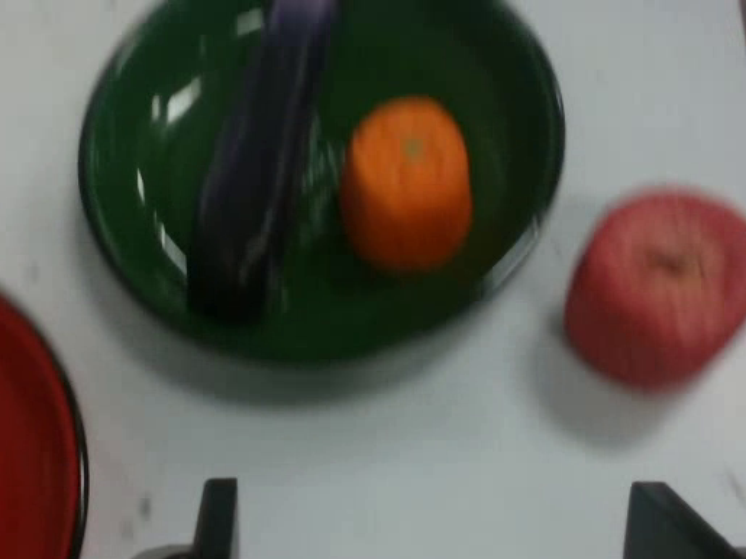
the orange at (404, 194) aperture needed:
55mm
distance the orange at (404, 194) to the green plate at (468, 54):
106mm
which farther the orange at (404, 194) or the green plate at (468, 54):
the green plate
